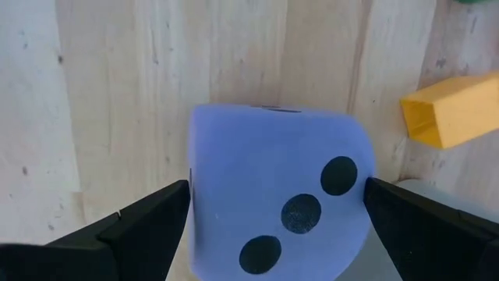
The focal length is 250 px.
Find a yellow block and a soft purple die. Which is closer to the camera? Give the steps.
Yellow block: at (451, 109), depth ≈ 14.1 cm
Soft purple die: at (281, 160), depth ≈ 9.8 cm
Depths: 9.8 < 14.1
Closer to the camera: soft purple die
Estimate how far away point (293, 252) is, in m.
0.105
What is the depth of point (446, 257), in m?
0.066
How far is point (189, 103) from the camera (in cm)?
16.7
